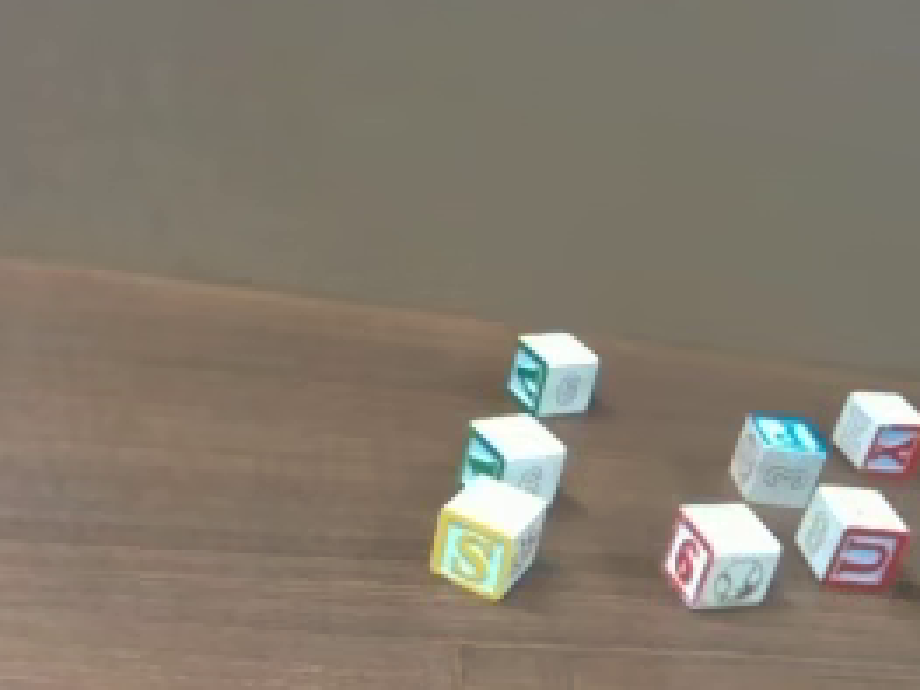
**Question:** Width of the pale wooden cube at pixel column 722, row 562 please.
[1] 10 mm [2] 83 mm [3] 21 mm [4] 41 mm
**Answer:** 4

